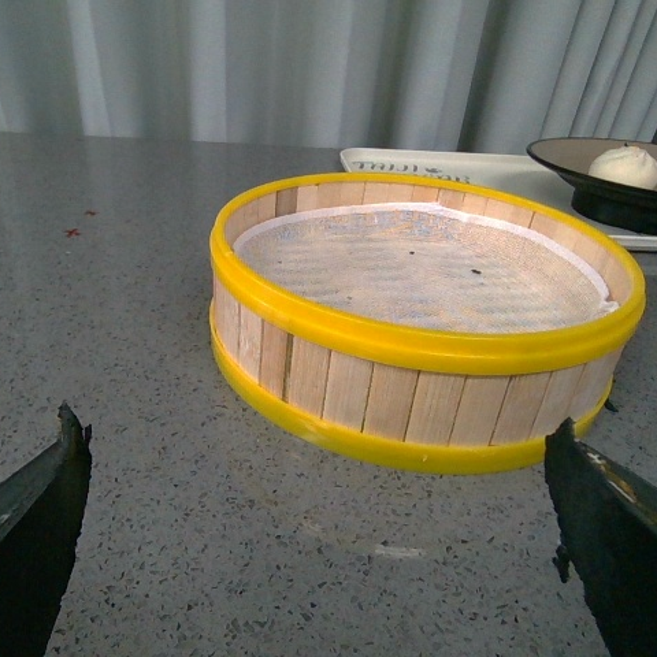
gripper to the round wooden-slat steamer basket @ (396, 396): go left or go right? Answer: Right.
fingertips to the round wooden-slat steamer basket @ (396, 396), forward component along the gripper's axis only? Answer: 3.8 in.
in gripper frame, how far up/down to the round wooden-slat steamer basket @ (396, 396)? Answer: Down by 2.3 in.
